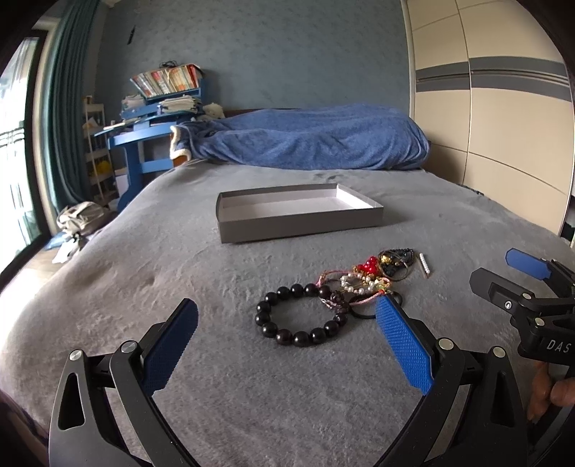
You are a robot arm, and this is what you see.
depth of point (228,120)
126.0 centimeters
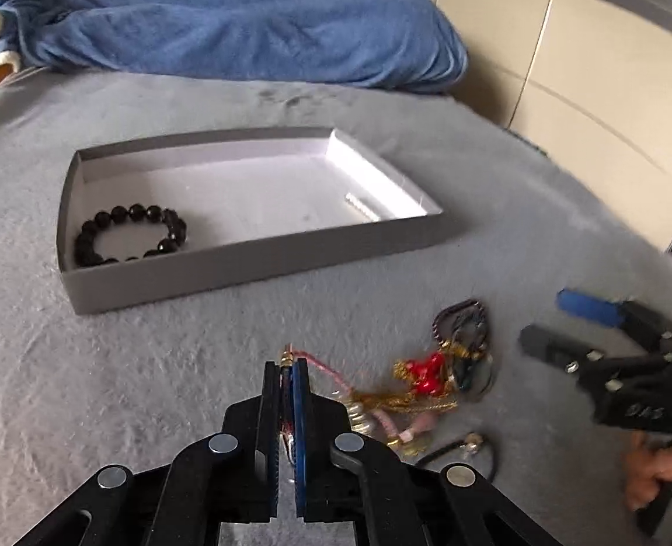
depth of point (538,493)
15.9 centimeters
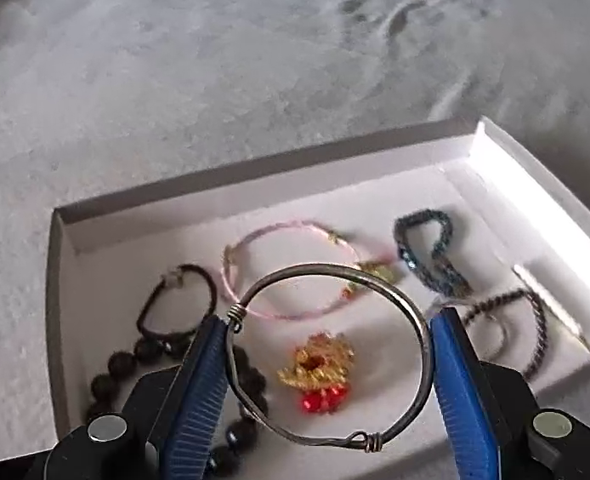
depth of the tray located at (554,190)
29.9 centimeters
